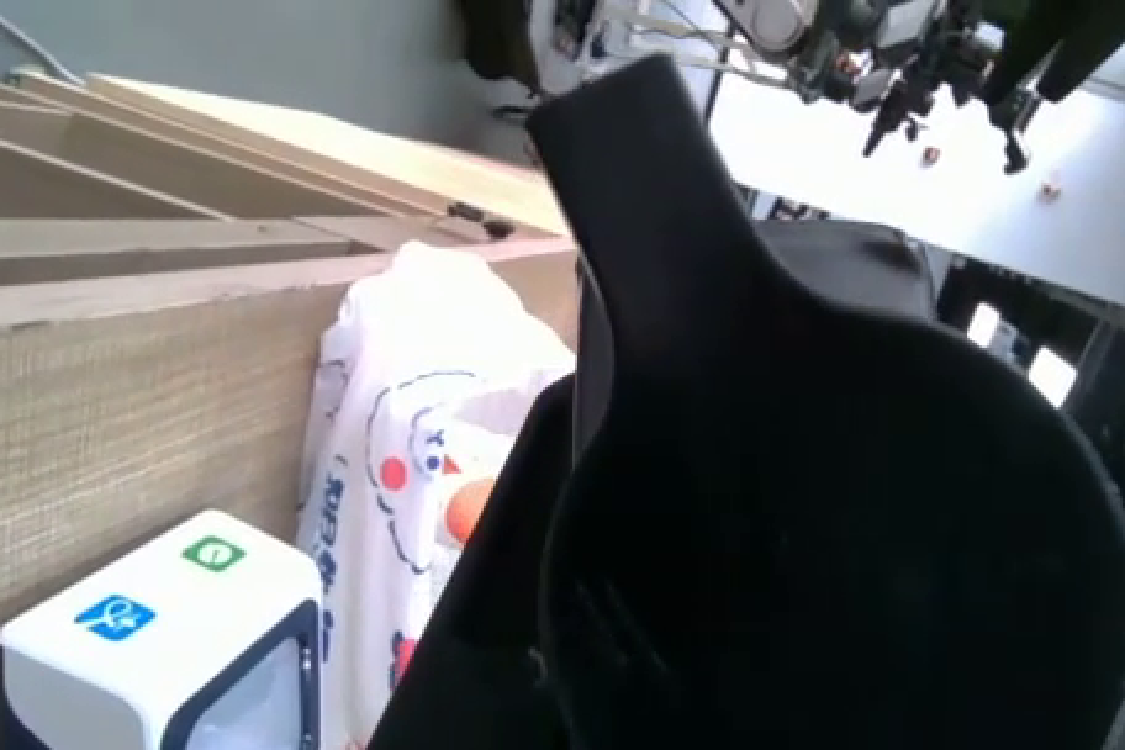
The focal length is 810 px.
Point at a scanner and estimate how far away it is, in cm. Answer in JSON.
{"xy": [156, 704], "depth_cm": 24.0}
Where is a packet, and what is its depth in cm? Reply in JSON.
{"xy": [386, 465], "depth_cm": 34.9}
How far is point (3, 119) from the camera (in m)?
0.799
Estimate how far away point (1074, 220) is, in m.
3.740
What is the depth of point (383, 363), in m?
0.362
